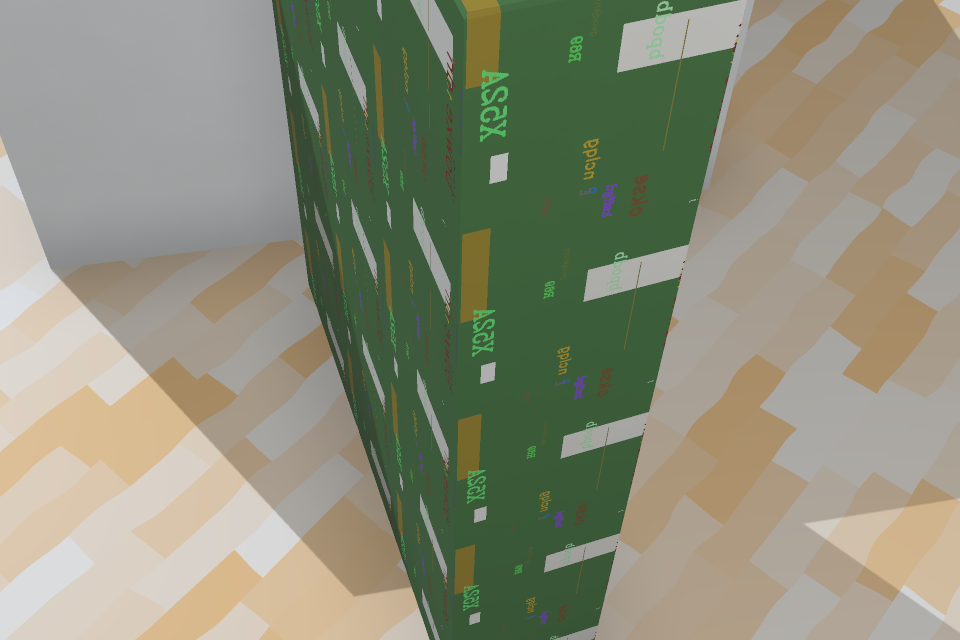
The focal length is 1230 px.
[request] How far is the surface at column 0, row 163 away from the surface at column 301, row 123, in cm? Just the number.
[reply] 22.4
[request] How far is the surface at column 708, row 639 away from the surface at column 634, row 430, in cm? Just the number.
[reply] 15.4
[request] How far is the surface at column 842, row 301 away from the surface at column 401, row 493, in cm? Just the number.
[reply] 23.4
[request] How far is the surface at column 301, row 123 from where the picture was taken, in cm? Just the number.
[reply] 42.3
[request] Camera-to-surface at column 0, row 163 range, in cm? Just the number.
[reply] 57.7
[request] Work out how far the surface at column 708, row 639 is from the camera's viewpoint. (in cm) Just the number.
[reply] 43.9
